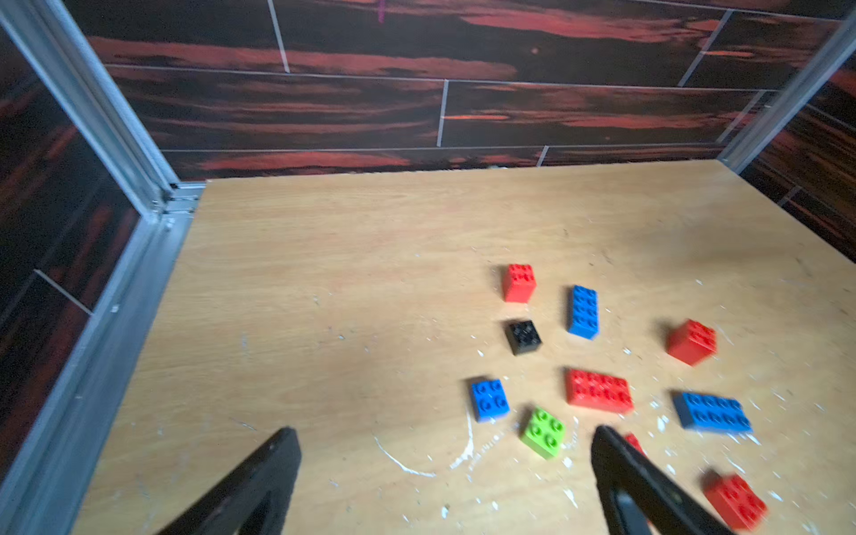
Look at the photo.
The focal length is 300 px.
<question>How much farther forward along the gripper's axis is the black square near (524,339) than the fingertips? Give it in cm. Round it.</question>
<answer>22 cm forward.</answer>
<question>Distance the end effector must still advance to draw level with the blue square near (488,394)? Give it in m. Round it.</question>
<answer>That'd be 0.16 m.</answer>
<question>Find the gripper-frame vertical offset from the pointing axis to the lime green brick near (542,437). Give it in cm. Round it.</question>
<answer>It's 18 cm down.</answer>
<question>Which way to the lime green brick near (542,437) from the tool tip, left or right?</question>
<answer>Pretty sure it's right.</answer>
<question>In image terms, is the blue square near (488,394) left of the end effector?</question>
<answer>no</answer>
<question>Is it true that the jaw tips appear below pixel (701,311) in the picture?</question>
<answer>Yes.</answer>
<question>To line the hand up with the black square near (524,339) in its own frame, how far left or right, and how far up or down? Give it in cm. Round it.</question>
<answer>It's 10 cm to the right and 14 cm down.</answer>
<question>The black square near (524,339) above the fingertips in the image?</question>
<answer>Yes.</answer>
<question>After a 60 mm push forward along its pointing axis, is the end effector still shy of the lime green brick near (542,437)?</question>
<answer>yes</answer>
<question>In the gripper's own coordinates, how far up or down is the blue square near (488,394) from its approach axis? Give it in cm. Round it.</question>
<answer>The TCP, moving up or down in the gripper's own frame to center on the blue square near (488,394), needs to go 16 cm down.</answer>
